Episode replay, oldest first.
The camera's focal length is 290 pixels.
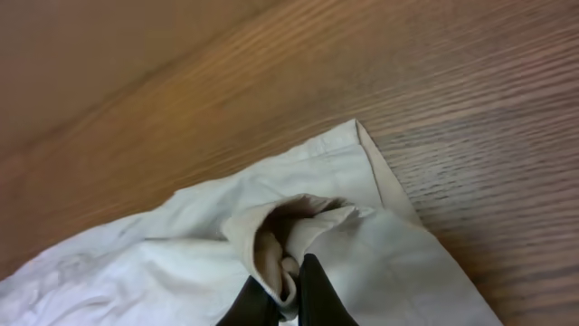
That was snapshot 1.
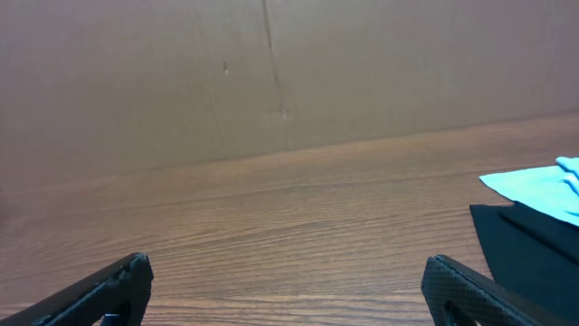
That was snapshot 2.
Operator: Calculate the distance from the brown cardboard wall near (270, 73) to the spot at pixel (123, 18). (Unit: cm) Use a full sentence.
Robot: The 3D distance between the brown cardboard wall near (270, 73) and the spot at pixel (123, 18) comes to 31.2 centimetres.
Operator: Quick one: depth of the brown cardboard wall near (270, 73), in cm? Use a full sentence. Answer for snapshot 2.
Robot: The z-distance from the camera to the brown cardboard wall near (270, 73) is 59.0 centimetres.
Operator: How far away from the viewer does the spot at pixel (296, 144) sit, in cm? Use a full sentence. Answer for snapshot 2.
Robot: The depth at the spot at pixel (296, 144) is 64.4 centimetres.
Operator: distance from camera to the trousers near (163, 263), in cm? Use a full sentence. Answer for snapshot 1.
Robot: The distance between the lens and the trousers near (163, 263) is 26.8 centimetres.
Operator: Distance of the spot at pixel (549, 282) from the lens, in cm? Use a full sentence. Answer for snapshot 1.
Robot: The distance between the camera and the spot at pixel (549, 282) comes out to 15.6 centimetres.
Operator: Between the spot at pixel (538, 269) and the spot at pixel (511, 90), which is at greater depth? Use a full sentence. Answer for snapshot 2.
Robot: Comparing how far the spot at pixel (538, 269) and the spot at pixel (511, 90) are from the camera, the farther is the spot at pixel (511, 90).
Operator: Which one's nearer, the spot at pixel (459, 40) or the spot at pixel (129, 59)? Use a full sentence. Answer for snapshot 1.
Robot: For the spot at pixel (459, 40) versus the spot at pixel (129, 59), closer to the camera is the spot at pixel (459, 40).
